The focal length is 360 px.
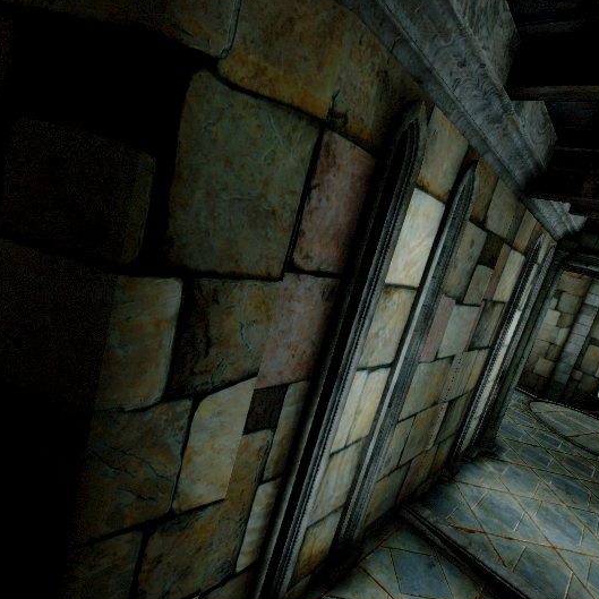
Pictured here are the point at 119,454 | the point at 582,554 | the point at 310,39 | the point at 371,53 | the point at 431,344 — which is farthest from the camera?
the point at 582,554

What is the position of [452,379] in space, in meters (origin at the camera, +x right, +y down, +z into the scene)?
(1.75, 0.92, 4.04)

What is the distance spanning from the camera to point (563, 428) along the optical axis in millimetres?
8590

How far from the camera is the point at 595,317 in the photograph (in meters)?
12.2

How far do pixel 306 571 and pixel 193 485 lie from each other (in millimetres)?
1853

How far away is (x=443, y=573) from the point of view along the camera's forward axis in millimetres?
3587

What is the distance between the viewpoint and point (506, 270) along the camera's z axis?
163 inches

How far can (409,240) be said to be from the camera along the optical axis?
2.37 meters

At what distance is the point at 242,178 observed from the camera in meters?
1.43

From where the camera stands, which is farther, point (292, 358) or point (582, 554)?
point (582, 554)

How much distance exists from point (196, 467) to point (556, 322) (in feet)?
48.1

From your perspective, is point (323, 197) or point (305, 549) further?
point (305, 549)

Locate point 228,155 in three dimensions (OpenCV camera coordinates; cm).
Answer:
(-26, -54, 137)

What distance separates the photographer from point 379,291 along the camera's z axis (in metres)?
2.23

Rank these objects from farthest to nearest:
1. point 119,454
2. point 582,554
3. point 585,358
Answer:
1. point 585,358
2. point 582,554
3. point 119,454

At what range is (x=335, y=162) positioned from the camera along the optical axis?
1.68 m

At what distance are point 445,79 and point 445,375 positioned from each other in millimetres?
2844

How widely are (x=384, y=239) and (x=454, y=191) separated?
816mm

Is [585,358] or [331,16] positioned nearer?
[331,16]

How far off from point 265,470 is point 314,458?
461 millimetres

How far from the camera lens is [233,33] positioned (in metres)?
1.26

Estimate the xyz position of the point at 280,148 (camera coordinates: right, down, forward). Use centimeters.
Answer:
(-7, -61, 148)

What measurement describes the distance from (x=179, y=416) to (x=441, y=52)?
86.9 inches
